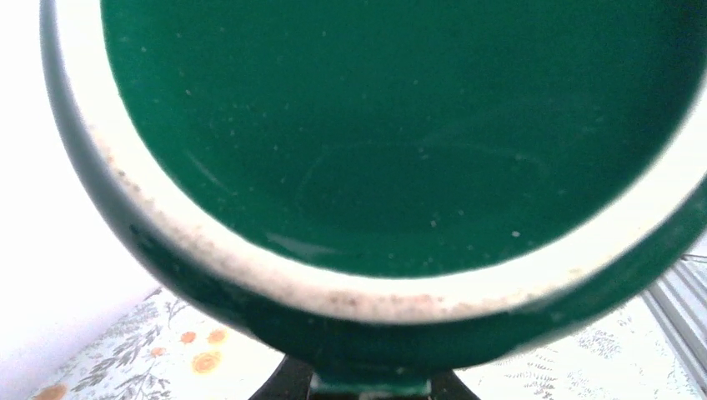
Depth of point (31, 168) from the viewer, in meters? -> 0.363 m
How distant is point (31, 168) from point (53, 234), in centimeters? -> 7.6 cm
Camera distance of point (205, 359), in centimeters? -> 43.1 cm
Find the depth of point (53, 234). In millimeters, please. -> 393 mm
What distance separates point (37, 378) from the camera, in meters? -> 0.398 m
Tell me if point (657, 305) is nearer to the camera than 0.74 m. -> Yes
